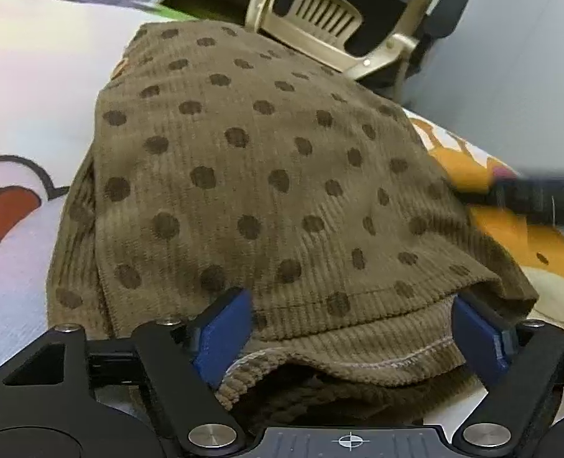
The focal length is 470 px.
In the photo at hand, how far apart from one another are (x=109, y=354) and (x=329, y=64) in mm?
1134

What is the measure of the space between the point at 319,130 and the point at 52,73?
7.63 inches

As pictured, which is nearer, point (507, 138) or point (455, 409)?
point (455, 409)

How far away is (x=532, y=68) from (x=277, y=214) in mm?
1188

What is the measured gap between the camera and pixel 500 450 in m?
0.056

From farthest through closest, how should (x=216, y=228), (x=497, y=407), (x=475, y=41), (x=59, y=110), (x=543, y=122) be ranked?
1. (x=475, y=41)
2. (x=543, y=122)
3. (x=59, y=110)
4. (x=216, y=228)
5. (x=497, y=407)

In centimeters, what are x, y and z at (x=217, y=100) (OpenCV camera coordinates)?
(-2.8, -5.3, 18.9)

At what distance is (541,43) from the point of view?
1037 millimetres

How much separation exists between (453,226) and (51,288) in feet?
0.607

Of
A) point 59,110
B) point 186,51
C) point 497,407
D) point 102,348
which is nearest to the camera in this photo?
point 497,407

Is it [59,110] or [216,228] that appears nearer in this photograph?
[216,228]

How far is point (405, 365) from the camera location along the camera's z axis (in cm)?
15.3

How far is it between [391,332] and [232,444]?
0.110 meters

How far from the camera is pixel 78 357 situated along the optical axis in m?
0.085

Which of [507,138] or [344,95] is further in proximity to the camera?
[507,138]

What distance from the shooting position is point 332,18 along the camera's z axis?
44.03 inches

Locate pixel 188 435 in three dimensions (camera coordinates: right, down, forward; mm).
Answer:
(-15, 31, 66)

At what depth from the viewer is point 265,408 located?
131 mm

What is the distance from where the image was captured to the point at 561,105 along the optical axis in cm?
96.0

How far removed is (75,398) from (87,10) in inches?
15.51

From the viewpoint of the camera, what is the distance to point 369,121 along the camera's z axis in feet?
0.770

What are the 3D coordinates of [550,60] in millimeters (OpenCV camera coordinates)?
(687, -433, 1008)

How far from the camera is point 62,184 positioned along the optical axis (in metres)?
0.203
